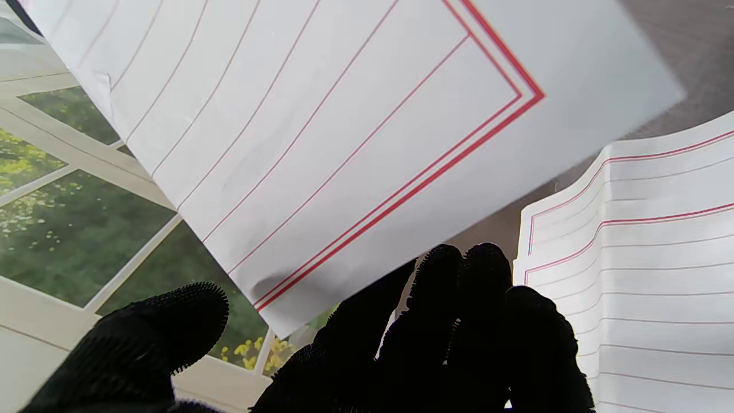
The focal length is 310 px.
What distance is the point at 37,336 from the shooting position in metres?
0.317

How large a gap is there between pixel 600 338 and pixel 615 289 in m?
0.034

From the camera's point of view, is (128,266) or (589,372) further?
(128,266)

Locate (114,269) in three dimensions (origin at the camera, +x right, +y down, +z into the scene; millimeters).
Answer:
(-313, 64, 400)

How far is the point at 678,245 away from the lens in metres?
0.186

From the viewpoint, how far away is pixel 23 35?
0.643m

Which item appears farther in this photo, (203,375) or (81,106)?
(81,106)

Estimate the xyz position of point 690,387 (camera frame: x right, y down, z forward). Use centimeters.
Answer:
(16.9, 8.6, 15.6)

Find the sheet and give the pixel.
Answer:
[321,126]

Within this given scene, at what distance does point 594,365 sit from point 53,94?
866 mm

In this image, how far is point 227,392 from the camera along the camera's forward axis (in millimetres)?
375

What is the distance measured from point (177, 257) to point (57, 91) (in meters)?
0.441

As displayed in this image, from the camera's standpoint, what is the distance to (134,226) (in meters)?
0.455

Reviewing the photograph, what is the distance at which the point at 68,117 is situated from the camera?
0.547 meters

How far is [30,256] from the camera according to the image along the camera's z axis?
1.187 ft

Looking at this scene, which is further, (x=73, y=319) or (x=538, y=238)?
(x=73, y=319)

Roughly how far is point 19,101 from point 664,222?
2.822ft

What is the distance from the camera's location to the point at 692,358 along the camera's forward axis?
0.160 m
